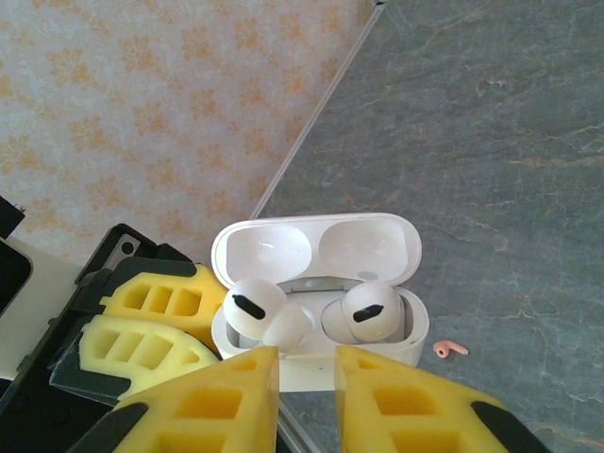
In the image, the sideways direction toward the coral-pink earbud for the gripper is right.
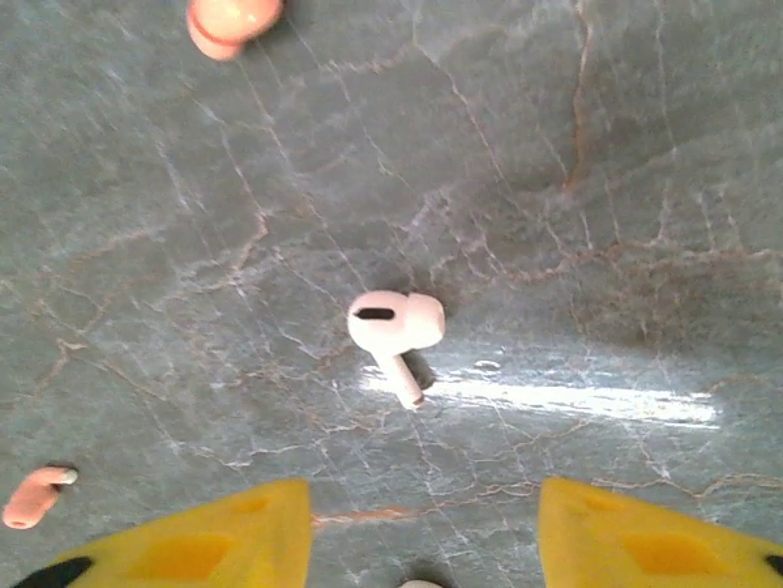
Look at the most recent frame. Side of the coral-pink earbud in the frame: left.
